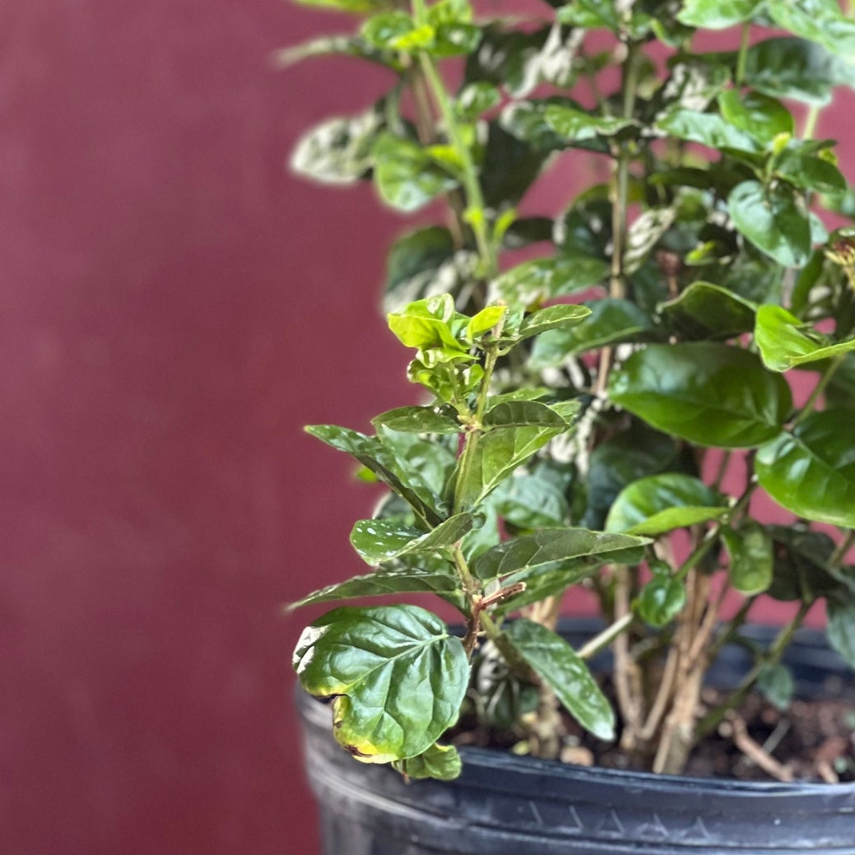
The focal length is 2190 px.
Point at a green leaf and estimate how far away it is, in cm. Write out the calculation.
Pixel: (703, 393)
Endpoints: (612, 376), (792, 410)
Size in the image = sqrt((792 - 612)**2 + (410 - 376)**2) = 183 px
Actual size ~ 5.4 cm
Distance = focal length * actual size / size in the image = 2190 * 5.4 / 183 = 64.6 cm
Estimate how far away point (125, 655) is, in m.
0.981
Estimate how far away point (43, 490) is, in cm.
97.0
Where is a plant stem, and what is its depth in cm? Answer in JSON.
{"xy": [446, 100], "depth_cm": 68.8}
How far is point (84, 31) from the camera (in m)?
0.956
